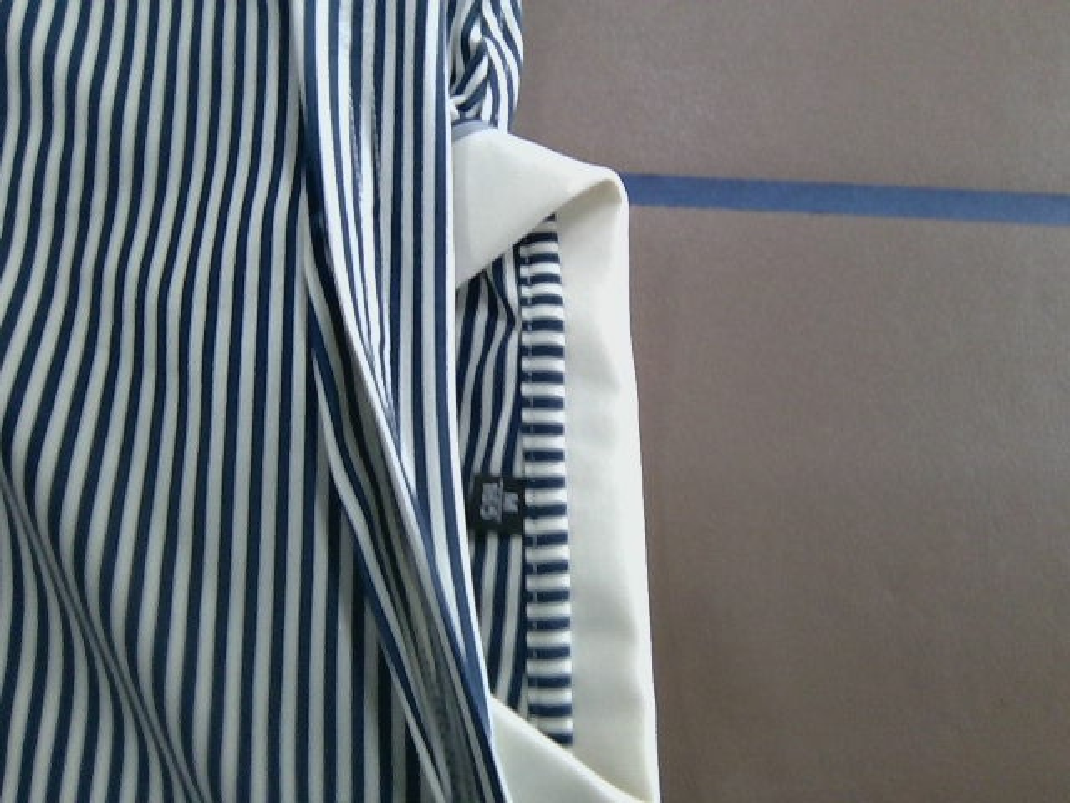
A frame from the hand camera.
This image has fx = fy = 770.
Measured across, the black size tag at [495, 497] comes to 14mm.
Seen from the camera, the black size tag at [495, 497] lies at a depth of 194mm.
